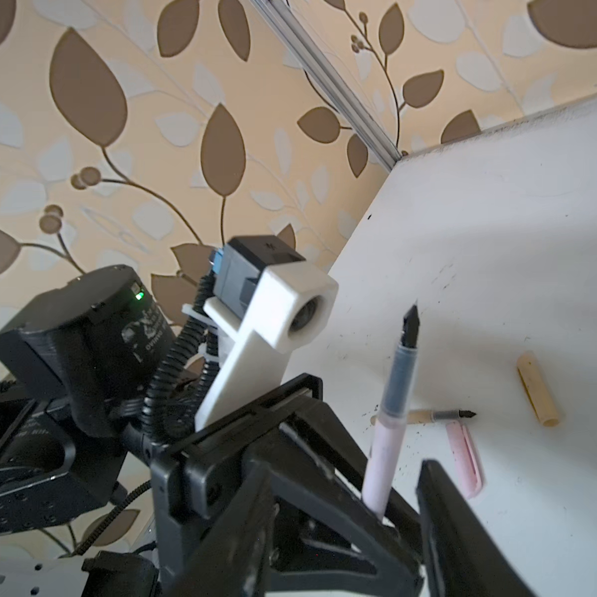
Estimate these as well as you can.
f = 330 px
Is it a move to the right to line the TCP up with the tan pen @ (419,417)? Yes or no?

yes

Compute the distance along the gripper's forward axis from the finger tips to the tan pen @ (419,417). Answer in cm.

18.3 centimeters

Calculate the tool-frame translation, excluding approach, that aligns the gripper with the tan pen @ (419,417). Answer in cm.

right 7.6 centimeters, down 17.1 centimeters

